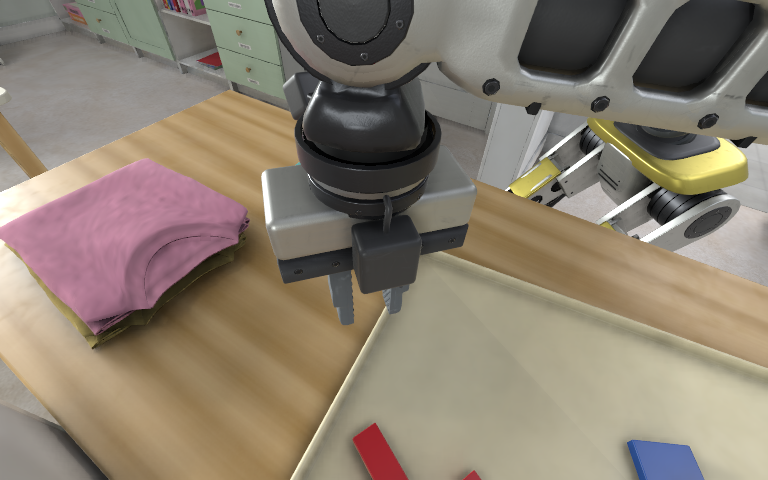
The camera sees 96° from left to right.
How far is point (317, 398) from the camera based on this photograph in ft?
0.97

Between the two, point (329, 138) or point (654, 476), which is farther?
point (654, 476)

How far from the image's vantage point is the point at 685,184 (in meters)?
0.61

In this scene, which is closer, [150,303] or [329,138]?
[329,138]

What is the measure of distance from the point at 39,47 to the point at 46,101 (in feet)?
3.74

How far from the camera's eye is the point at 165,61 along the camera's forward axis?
2.68 metres

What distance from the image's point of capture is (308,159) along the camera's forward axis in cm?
15.1

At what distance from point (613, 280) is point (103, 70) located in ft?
11.40

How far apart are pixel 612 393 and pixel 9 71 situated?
3.93 meters

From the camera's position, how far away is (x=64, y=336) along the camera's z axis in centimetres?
32.9

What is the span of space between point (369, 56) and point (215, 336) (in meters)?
0.31

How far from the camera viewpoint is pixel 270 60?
200.0 cm

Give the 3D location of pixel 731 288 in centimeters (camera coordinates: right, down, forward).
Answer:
(38.8, 5.4, 38.9)

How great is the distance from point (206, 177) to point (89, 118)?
7.615 ft

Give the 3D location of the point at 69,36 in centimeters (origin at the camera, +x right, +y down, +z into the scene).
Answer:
(-276.4, -178.9, 305.9)

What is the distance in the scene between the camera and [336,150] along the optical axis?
14.7 cm

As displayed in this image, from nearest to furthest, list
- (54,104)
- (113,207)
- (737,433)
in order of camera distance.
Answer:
(737,433)
(113,207)
(54,104)

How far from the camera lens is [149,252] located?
358 millimetres

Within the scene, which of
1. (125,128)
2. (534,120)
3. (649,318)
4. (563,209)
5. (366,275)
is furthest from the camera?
(125,128)

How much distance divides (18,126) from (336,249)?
113.41 inches

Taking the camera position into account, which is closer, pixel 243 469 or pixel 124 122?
pixel 243 469

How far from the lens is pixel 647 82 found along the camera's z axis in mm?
126

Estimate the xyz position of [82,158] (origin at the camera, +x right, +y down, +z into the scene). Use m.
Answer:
(-0.453, -0.122, 0.523)
